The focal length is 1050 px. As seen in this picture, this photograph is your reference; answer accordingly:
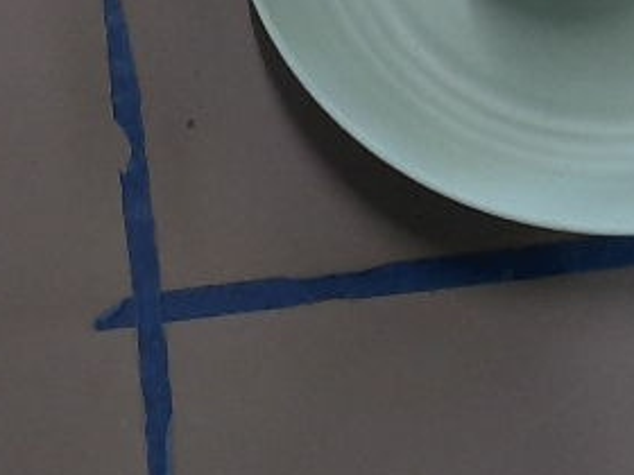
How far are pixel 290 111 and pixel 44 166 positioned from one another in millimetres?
85

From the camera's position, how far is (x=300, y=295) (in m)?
0.33

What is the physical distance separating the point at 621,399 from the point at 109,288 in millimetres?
164

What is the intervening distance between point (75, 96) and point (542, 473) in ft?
0.63

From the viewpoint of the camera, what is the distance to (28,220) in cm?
34.9

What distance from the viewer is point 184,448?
339 mm

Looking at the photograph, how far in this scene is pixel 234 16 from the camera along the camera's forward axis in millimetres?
338

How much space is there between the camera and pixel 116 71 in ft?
1.13

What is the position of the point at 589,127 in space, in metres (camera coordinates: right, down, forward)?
(0.081, -0.033, 0.307)

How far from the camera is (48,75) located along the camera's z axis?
34.9 cm

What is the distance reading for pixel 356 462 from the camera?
32.9cm

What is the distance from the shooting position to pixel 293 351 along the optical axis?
333mm

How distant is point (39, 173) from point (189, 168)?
0.05 meters

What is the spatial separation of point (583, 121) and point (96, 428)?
0.596 feet

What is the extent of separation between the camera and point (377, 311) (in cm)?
32.8

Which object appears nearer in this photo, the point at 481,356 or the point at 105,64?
the point at 481,356

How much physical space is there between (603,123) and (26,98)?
188 mm

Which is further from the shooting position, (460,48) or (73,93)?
(73,93)

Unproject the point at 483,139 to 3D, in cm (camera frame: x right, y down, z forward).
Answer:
(5.0, -2.9, 30.9)

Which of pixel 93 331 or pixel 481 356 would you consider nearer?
pixel 481 356

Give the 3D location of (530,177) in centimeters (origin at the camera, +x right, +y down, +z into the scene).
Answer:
(6.2, -1.7, 30.3)
